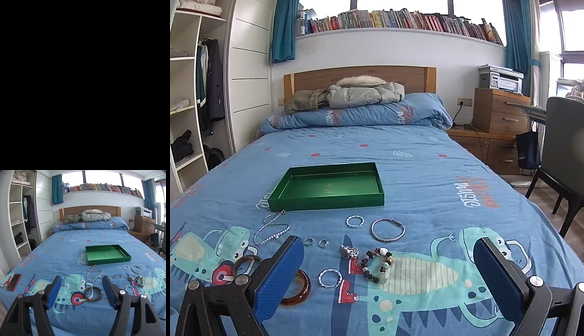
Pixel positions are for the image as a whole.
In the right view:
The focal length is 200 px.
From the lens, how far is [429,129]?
1.432m

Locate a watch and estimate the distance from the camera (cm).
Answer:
(349, 251), 33.4 cm

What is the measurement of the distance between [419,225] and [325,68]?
195.3cm

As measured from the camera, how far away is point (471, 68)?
1.781 meters

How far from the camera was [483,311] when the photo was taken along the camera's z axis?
21.0 cm

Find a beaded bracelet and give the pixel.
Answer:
[379,264]

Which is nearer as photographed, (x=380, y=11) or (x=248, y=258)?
(x=248, y=258)

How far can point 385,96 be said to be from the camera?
1.487m

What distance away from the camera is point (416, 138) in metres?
1.152

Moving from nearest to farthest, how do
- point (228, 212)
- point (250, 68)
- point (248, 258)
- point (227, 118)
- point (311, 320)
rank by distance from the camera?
point (311, 320) < point (248, 258) < point (228, 212) < point (227, 118) < point (250, 68)

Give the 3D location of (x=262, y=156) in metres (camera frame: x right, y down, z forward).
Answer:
(-0.586, -0.067, 0.907)

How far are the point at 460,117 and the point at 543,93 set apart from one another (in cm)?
103.1

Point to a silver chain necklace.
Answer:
[271,232]

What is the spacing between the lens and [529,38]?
134.9 centimetres

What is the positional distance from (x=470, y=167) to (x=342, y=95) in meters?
1.118

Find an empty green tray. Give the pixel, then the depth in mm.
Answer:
(326,201), 467 mm

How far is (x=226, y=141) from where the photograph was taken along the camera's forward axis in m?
1.403

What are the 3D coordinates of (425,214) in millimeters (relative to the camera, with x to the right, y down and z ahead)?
(113, 109, 450)

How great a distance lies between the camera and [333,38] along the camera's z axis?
173.8 cm

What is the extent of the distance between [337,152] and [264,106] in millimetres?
1553

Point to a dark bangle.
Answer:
(246, 263)

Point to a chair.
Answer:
[579,159]

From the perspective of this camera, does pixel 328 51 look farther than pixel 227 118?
Yes
